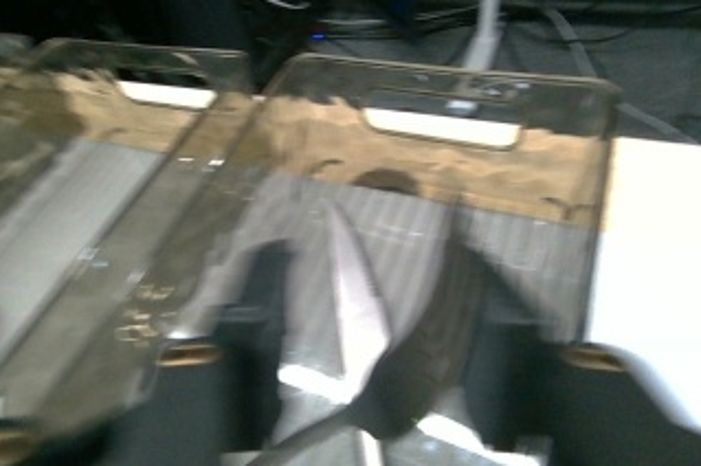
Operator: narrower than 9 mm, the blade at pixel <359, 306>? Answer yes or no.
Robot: no
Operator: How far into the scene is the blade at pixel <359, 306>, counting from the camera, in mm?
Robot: around 242 mm
